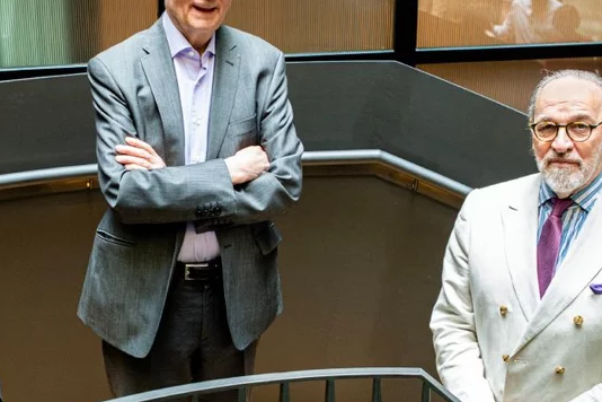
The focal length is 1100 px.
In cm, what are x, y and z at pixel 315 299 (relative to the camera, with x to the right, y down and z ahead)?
(5, 35, 395)

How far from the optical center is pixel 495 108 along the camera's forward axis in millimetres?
3719

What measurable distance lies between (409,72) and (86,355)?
4.83 ft

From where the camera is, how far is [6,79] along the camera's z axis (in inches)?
152

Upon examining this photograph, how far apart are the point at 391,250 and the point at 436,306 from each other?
1.10 m

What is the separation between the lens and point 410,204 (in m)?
3.86

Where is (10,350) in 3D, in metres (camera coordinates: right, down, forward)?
(-0.98, 0.50, 3.63)

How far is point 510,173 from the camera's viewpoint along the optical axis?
3.75 meters

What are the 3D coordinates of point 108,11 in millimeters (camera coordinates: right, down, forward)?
(-688, -676, 3929)

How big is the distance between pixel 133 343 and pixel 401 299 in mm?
1485

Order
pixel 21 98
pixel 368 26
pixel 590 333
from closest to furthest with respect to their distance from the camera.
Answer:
pixel 590 333, pixel 21 98, pixel 368 26

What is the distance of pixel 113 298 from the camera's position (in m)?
2.67

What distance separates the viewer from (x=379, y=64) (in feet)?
12.6

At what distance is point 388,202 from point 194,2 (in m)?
1.43

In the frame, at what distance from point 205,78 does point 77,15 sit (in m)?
1.31

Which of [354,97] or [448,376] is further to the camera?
[354,97]

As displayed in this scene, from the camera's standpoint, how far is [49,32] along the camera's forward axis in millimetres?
3881

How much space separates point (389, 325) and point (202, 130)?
1477 mm

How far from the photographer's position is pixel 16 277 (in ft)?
11.8

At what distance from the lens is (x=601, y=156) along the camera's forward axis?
8.47 feet

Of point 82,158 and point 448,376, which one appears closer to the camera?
point 448,376

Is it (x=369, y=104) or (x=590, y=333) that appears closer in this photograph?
(x=590, y=333)

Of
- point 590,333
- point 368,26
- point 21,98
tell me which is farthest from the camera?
point 368,26
